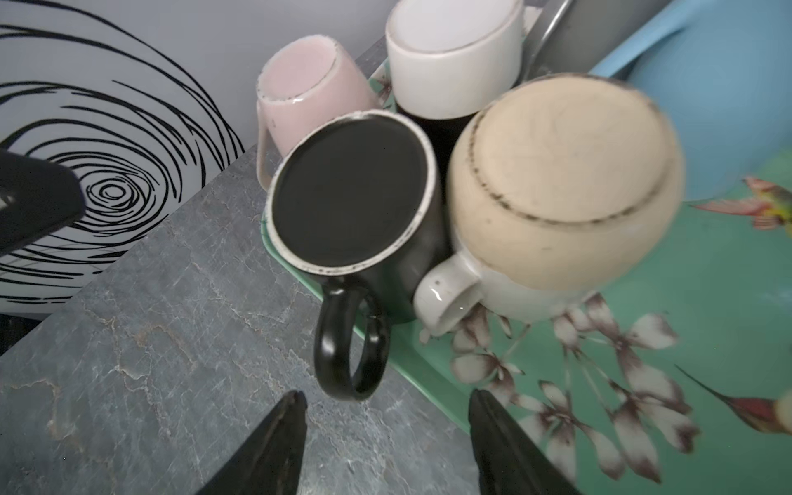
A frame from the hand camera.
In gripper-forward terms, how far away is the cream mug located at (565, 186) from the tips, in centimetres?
3.3cm

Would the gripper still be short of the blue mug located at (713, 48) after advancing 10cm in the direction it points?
no

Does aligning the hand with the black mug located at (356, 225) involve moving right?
no

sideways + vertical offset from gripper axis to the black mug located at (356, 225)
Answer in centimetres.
1.1cm left; 4.4cm up

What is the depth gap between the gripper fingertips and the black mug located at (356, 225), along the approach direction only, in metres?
0.043m

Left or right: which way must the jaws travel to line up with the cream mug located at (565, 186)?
right

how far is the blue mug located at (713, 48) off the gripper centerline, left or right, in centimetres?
14.4cm right

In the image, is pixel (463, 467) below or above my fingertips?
below

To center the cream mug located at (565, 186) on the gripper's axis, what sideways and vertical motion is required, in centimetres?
6.4cm right; 6.1cm up

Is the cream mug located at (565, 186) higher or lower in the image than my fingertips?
higher

